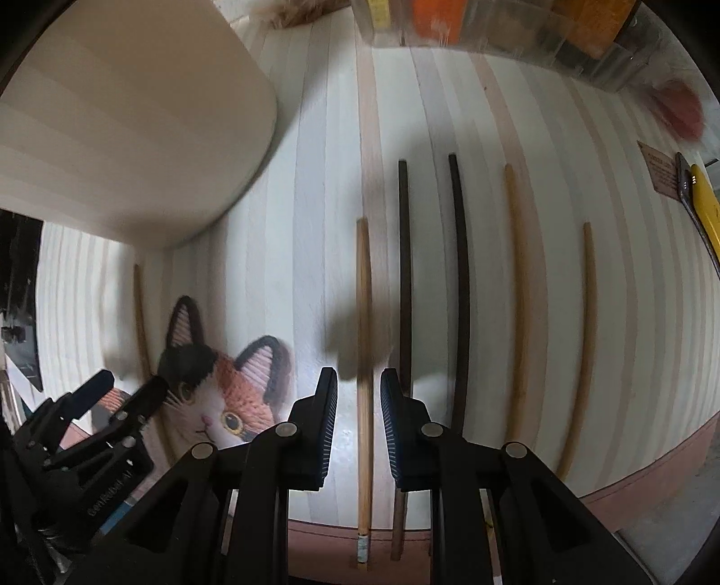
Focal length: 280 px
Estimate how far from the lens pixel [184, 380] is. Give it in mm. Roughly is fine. 158 millimetres.
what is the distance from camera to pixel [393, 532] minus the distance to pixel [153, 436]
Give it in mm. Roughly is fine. -24 millimetres.
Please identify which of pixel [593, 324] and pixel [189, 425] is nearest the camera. Pixel [593, 324] is in front.
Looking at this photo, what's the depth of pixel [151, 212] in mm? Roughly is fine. Pixel [151, 212] sits about 109 millimetres away.
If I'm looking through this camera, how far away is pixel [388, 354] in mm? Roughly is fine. The camera is 140 millimetres from pixel [388, 354].
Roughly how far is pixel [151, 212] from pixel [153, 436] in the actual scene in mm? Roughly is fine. The distance is about 179 millimetres.
